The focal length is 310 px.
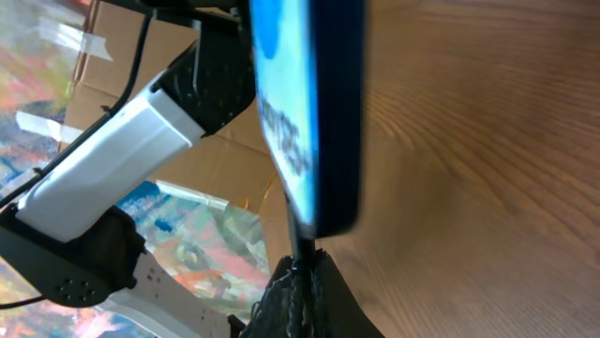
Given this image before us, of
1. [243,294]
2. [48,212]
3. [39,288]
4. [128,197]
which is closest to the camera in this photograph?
[48,212]

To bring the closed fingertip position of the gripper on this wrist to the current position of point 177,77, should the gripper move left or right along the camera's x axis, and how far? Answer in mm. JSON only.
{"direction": "left", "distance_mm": 86}

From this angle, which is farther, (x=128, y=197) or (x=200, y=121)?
(x=128, y=197)

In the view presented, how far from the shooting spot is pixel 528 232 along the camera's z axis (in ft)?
0.90

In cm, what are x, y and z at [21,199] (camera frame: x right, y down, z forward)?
(-24.2, 2.8, 26.4)

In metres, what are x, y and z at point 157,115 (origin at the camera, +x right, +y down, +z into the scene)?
(-0.105, -0.040, 0.229)

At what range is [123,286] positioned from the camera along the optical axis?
32.9 cm

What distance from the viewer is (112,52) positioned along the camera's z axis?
2.587ft

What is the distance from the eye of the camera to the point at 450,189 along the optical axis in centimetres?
36.6

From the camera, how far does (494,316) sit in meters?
0.27

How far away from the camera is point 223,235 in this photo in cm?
107.4

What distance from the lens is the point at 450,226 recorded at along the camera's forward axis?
1.141 feet

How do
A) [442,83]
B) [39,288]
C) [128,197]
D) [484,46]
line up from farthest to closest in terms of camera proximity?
1. [128,197]
2. [442,83]
3. [484,46]
4. [39,288]

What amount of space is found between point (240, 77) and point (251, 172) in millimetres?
785

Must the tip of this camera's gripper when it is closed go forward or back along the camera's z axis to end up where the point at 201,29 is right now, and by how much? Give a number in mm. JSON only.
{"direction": "forward", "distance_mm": 108}

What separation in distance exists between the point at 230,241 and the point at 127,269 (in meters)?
0.77

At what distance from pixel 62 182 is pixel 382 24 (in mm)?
663

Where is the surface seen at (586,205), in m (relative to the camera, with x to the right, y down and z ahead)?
(0.232, 0.030, 0.242)

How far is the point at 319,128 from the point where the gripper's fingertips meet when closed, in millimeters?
67

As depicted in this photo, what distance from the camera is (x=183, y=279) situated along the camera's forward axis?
1107mm

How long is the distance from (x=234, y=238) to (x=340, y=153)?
3.613 feet

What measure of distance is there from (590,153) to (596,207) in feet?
0.15

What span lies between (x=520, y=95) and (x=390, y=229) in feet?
0.74

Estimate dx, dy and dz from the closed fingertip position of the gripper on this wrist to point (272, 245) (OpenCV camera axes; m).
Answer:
(-0.067, 0.176, 0.730)

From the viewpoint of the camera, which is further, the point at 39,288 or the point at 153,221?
the point at 153,221

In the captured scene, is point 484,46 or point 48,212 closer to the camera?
point 48,212

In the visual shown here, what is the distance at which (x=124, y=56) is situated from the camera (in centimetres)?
79.8
